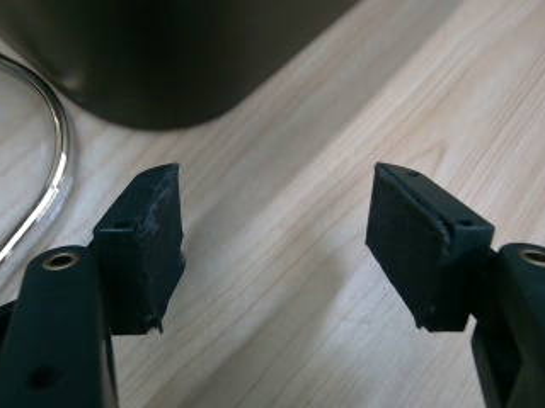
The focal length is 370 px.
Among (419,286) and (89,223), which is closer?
(419,286)

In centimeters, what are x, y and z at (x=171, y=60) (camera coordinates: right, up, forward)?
(-2.6, 3.7, 9.3)

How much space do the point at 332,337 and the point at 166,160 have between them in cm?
7.6

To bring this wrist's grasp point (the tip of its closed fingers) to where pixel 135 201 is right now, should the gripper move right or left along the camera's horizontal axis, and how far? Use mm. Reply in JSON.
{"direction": "left", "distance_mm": 28}

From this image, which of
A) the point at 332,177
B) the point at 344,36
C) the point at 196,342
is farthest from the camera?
the point at 344,36

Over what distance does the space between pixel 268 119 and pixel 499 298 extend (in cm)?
9.4

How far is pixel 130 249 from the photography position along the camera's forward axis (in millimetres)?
68

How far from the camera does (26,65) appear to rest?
4.81 inches

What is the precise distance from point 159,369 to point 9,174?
7.4 centimetres

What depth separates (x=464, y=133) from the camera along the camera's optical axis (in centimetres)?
14.7

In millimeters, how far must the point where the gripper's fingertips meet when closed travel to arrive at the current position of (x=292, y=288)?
31

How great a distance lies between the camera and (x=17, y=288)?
0.321 ft

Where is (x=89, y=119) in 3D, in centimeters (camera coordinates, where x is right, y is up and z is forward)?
(-6.1, 2.8, 11.9)

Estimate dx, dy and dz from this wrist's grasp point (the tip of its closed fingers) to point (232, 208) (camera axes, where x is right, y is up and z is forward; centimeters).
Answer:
(-1.2, -0.6, 1.0)

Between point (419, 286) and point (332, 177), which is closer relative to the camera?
point (419, 286)

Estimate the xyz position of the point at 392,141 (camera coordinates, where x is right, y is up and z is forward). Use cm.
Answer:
(4.4, 2.3, 13.9)

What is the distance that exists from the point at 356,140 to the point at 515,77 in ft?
0.278

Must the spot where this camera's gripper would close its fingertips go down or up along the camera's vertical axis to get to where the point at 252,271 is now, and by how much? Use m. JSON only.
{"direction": "down", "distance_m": 0.025}

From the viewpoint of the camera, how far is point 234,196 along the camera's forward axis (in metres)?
0.120

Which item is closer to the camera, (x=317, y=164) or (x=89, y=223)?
(x=89, y=223)

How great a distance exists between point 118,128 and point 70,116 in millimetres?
16

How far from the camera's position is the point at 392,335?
0.368 ft

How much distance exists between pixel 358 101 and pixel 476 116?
0.161ft

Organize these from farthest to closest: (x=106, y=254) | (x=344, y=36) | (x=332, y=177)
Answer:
(x=344, y=36) > (x=332, y=177) > (x=106, y=254)

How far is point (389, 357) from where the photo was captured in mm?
110

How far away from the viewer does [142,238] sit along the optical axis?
0.231ft

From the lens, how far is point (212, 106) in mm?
119
